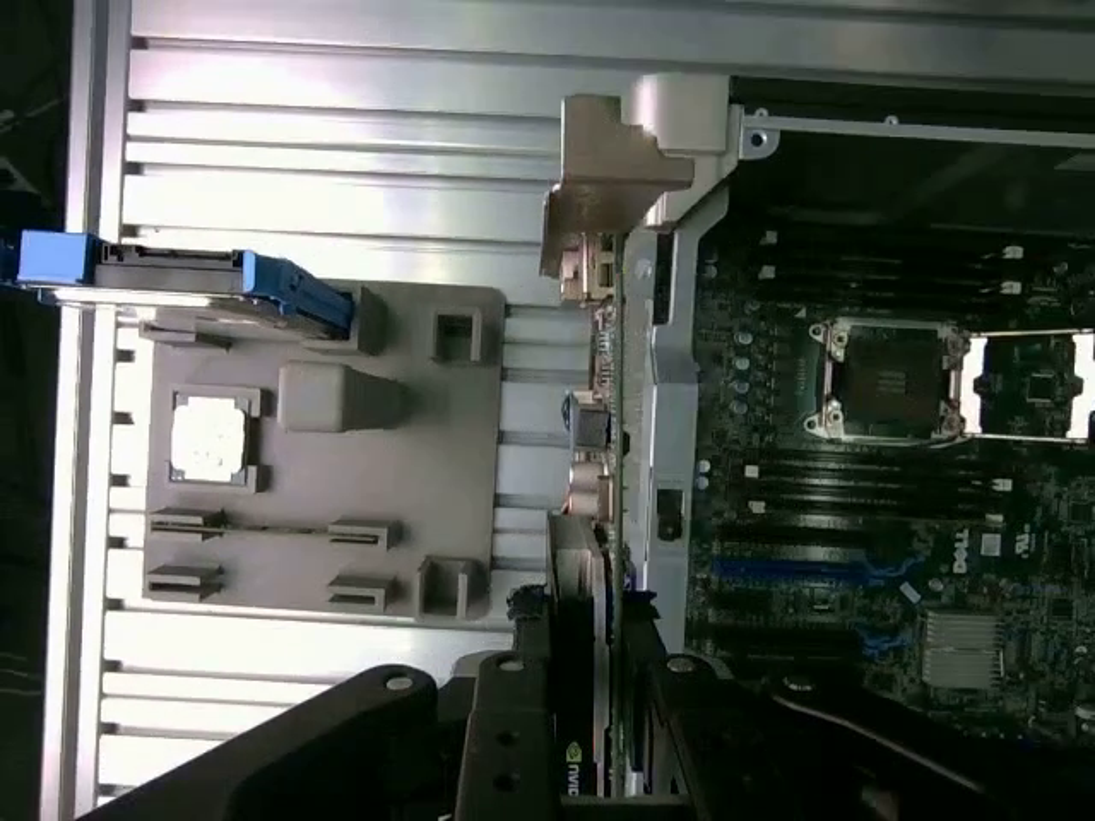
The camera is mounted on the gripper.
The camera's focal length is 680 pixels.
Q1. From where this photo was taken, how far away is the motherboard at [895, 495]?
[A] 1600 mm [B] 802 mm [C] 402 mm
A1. [C] 402 mm

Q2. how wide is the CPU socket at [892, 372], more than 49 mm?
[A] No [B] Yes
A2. [B] Yes

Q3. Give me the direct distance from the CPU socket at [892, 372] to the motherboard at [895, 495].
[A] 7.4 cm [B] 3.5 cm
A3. [A] 7.4 cm

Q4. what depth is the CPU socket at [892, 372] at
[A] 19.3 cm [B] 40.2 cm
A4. [B] 40.2 cm

